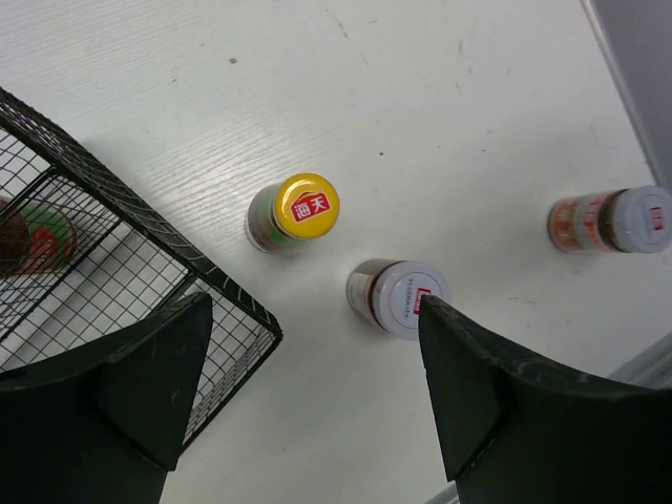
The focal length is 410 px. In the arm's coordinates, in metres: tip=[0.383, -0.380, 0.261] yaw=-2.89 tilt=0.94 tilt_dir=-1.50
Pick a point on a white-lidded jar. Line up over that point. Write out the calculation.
White-lidded jar: at (385, 289)
Where the gripper would land: (261, 281)
Offset right in the image ≈ 0.087 m
Offset up in the image ≈ -0.003 m
Image right, in the arm's axes = (cos(yaw), sin(yaw)) = (cos(-2.89), sin(-2.89)) = (-0.969, -0.249)
Image up, in the arm's axes = (-sin(yaw), cos(yaw)) = (0.249, -0.969)
Move = offset right × image right + offset up × image up = 0.087 × (-0.969, -0.249) + (-0.003) × (0.249, -0.969) = (-0.085, -0.019) m
Target = tip + move = (0.383, -0.380) + (-0.085, -0.019) = (0.298, -0.399) m
Length of the move = √((-0.085)² + (-0.019)²) = 0.087 m
Lined up to begin with (within 0.02 m)? 0.087 ≥ 0.02, so no
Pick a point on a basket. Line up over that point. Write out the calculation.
Basket: at (124, 263)
Where the gripper would land: (261, 281)
Offset right in the image ≈ -0.119 m
Offset up in the image ≈ 0.017 m
Image right, in the arm's axes = (cos(yaw), sin(yaw)) = (cos(-2.89), sin(-2.89)) = (-0.969, -0.249)
Image up, in the arm's axes = (-sin(yaw), cos(yaw)) = (0.249, -0.969)
Move = offset right × image right + offset up × image up = -0.119 × (-0.969, -0.249) + 0.017 × (0.249, -0.969) = (0.120, 0.013) m
Target = tip + move = (0.383, -0.380) + (0.120, 0.013) = (0.503, -0.367) m
Length of the move = √(0.120² + 0.013²) = 0.121 m
Lined up to begin with (within 0.02 m)? 0.121 ≥ 0.02, so no
